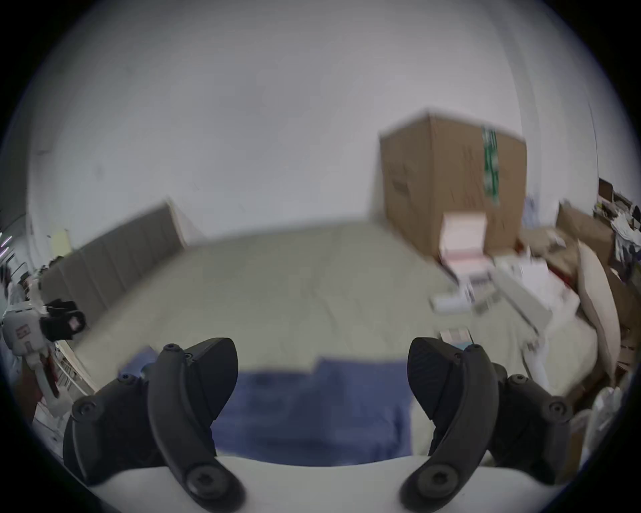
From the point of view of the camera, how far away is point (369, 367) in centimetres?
31.7

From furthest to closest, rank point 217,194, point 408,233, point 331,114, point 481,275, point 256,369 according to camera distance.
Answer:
point 217,194
point 331,114
point 408,233
point 481,275
point 256,369

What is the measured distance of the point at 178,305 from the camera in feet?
1.847

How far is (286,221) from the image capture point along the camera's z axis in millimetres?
1202

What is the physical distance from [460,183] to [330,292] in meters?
0.568

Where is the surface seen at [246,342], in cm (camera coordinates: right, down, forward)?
(-17.6, 20.6, 40.4)

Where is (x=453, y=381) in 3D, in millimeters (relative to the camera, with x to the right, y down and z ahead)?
(47, 44, 46)

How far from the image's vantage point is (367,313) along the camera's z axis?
17.67 inches

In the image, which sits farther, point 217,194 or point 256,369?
point 217,194

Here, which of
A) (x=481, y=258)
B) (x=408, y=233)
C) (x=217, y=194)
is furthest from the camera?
(x=217, y=194)

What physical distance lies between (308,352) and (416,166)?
2.315 feet

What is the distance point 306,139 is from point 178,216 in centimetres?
110.3

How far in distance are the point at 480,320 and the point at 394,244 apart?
0.499 m

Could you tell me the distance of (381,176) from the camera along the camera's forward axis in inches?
42.05

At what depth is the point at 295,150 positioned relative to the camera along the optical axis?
1009mm

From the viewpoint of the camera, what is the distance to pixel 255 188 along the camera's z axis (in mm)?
1111

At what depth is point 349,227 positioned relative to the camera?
1.050 m

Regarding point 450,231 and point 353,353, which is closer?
point 353,353

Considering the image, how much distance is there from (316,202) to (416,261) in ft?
2.378

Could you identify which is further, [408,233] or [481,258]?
[408,233]

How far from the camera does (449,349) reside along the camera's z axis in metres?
0.060

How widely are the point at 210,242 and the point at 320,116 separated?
1.111m

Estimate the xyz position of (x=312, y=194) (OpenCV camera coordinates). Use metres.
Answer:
(-0.048, -0.384, 1.129)
